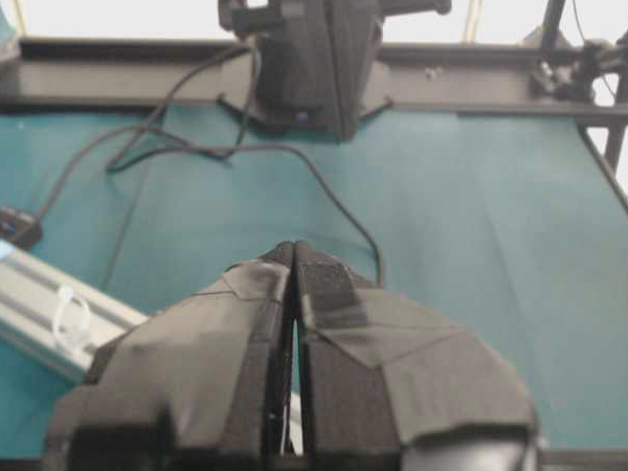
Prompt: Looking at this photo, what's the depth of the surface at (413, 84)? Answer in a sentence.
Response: The surface at (413, 84) sits about 33.4 in away.

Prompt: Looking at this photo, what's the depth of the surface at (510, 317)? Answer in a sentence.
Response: The surface at (510, 317) sits about 21.0 in away.

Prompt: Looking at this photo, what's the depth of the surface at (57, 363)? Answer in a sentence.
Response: The surface at (57, 363) sits about 18.4 in away.

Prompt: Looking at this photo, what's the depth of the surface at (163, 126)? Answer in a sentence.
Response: The surface at (163, 126) sits about 29.4 in away.

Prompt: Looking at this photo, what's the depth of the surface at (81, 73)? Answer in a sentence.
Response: The surface at (81, 73) sits about 33.2 in away.

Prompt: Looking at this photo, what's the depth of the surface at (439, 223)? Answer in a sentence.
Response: The surface at (439, 223) sits about 24.5 in away.

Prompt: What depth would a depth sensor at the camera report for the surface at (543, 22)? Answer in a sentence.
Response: The camera is 35.0 in from the surface at (543, 22).

